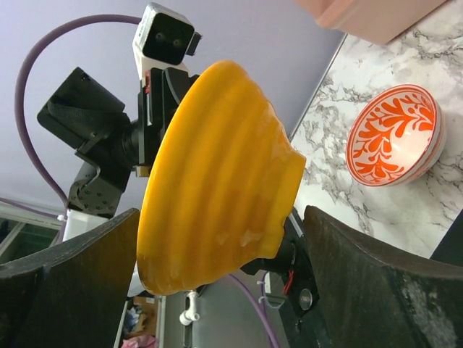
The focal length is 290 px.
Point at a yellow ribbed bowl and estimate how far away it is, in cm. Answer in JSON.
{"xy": [224, 181], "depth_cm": 11.3}
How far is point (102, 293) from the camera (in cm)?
10.2
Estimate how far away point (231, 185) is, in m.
0.115
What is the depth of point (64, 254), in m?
0.086
